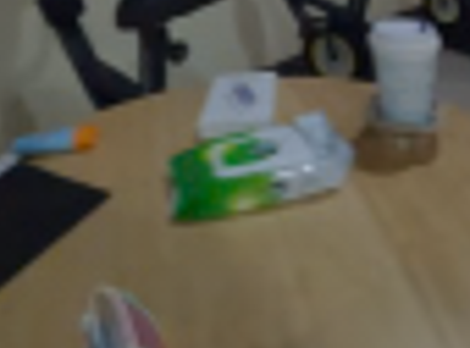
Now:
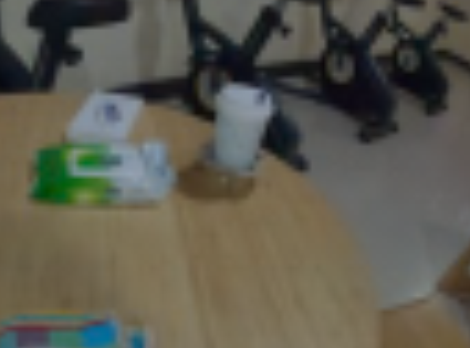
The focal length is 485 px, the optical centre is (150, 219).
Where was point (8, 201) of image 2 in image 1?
[146, 231]
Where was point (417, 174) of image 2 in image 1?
out of view
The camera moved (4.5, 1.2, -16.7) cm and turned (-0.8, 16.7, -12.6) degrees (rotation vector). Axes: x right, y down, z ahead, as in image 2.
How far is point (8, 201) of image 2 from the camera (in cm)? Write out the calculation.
Match in image 1: (146, 231)
Lens distortion: small
Corrected for the turn = (146, 231) rotated by (0.8, -16.7, 12.6) degrees = (-1, 207)
Disparity in x = -1 - 8 = -9 px, too small to triangulate
Depth ≈ 69.0 cm
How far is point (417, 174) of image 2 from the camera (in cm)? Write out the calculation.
Match in image 1: out of view, so can't triangulate
Depth ≈ 290.1 cm
